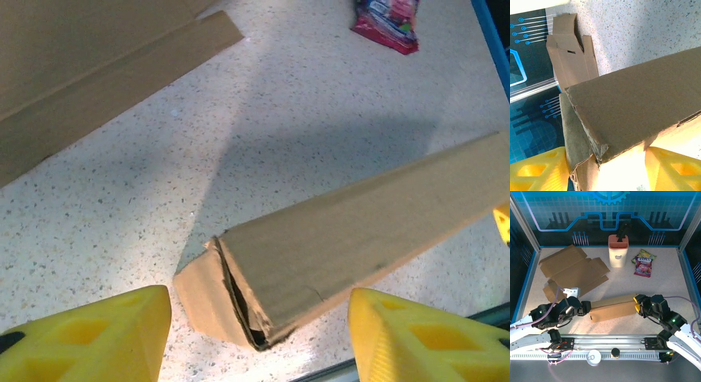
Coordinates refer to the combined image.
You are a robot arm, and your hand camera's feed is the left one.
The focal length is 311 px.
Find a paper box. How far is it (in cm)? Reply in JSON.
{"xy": [359, 231], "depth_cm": 16.3}
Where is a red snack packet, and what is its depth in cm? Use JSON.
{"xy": [386, 20], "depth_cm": 45.9}
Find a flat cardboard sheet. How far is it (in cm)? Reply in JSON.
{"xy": [80, 71], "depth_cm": 29.8}
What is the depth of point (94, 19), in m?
0.32
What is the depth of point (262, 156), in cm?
35.2
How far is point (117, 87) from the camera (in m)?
0.31
